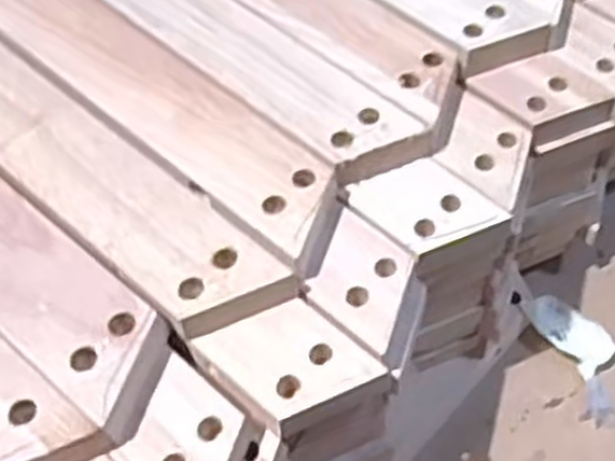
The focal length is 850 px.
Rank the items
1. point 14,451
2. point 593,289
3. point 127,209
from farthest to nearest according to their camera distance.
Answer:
1. point 593,289
2. point 127,209
3. point 14,451

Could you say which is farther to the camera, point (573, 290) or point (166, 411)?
point (573, 290)

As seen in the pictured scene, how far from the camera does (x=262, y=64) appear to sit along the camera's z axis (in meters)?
0.410

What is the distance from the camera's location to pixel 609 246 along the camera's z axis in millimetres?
551

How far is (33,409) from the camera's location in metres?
0.336

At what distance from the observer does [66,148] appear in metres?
0.395

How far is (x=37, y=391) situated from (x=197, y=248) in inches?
3.06

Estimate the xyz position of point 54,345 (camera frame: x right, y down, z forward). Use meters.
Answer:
(-0.092, 0.042, 0.345)

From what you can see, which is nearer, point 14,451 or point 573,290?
point 14,451

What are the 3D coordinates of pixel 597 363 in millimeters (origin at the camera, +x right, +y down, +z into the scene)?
(178, 82, 501)

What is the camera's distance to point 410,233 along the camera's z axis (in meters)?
0.376

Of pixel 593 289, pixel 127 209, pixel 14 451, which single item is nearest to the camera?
pixel 14 451

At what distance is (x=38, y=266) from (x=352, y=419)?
0.486 feet

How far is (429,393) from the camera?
0.502 metres

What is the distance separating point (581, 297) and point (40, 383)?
1.119 ft

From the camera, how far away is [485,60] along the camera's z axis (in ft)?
1.345

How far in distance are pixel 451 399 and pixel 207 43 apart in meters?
0.246

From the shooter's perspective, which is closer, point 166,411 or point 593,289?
point 166,411

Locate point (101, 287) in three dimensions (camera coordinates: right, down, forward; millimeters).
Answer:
(-78, 22, 356)

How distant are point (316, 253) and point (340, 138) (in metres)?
0.054

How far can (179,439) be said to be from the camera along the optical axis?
340mm

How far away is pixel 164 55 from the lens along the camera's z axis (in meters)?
0.419

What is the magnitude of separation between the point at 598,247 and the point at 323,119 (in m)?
0.257
